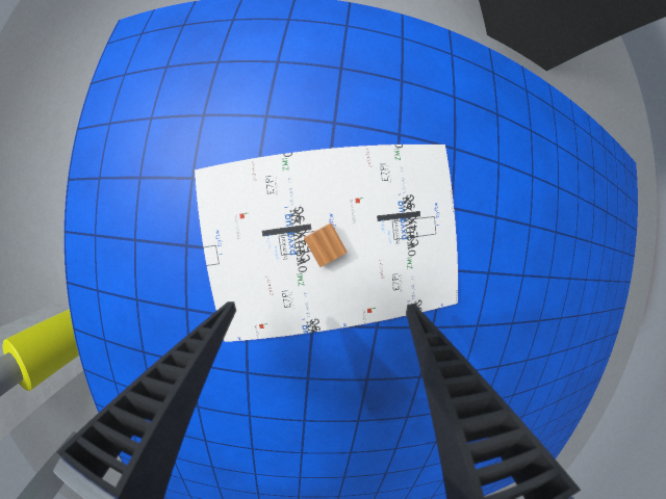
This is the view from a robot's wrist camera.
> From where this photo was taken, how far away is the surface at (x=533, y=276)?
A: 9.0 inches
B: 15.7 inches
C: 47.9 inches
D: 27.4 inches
A
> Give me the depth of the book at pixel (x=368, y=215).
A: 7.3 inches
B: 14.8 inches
A
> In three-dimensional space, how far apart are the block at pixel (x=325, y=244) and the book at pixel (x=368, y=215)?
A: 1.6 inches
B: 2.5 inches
A
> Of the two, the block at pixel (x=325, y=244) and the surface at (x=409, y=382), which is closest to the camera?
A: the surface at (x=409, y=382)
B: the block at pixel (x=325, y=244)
B
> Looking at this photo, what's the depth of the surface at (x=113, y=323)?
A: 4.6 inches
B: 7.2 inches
B
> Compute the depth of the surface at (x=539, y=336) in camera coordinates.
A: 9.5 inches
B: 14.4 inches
A
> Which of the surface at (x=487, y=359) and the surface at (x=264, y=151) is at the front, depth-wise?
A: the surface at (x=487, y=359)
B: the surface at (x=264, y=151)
B
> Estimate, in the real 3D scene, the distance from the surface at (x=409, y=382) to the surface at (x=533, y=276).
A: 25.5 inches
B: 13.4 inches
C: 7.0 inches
C
